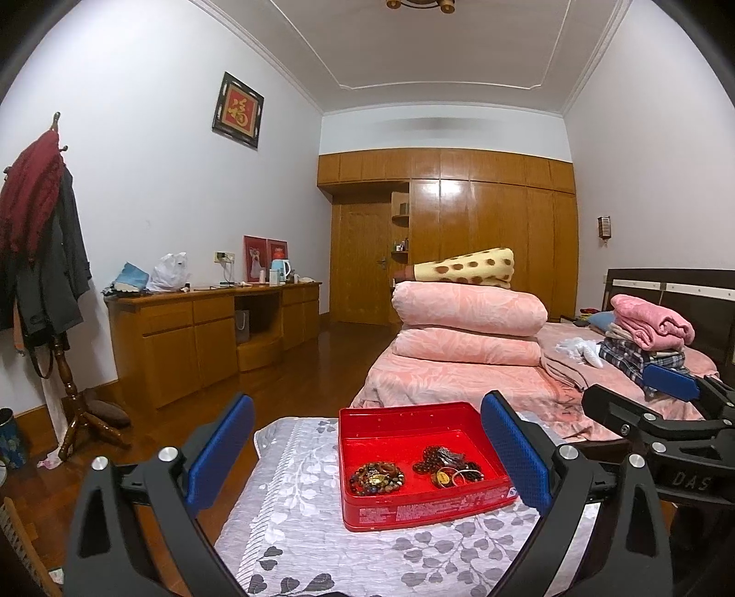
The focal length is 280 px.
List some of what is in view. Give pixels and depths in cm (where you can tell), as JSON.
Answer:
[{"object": "coat rack", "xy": [68, 380]}, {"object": "grey leaf-patterned cloth", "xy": [299, 528], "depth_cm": 26.6}, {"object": "red tin box", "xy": [368, 510], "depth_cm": 26.4}, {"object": "coiled multicoloured bead bracelet", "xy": [377, 478]}, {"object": "wooden desk", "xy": [212, 331], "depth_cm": 159.6}]

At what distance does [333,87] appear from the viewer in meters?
2.860

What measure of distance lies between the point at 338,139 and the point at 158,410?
390.5 centimetres

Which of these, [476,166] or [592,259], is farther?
[476,166]

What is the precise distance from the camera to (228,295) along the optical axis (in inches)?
67.96

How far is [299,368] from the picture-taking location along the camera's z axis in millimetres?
2204

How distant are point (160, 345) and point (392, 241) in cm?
319.7

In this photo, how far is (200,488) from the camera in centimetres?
6.2

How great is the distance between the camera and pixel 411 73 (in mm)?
2492

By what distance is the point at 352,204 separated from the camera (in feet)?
13.264

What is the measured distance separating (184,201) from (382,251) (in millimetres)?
2783

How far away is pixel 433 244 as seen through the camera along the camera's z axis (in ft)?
11.094

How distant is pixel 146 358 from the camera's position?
112.2cm

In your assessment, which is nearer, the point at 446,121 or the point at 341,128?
the point at 446,121

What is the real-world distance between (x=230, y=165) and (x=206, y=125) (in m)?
0.467

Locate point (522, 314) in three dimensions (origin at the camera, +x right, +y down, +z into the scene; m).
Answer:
(0.615, 0.005, 1.000)

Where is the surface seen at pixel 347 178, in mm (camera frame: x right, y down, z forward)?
(-273, -1831, 3544)

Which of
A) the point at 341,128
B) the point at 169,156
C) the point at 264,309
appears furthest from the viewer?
the point at 341,128
